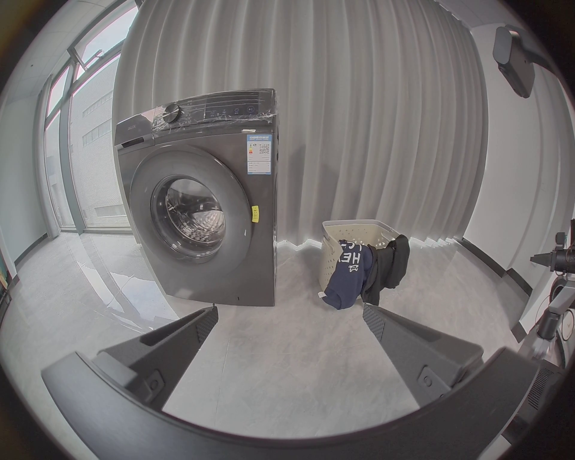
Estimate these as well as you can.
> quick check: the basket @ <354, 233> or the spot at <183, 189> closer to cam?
the spot at <183, 189>
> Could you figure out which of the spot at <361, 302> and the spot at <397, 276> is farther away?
the spot at <361, 302>
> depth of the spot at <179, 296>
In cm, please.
67.3 cm
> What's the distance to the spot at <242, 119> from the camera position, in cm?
34.3 cm
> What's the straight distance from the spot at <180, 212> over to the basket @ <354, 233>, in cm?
85.7 cm
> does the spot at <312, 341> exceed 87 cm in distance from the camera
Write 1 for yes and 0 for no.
0
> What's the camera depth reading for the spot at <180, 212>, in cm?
55.1 cm
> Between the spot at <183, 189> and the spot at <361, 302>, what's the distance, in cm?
95.1 cm
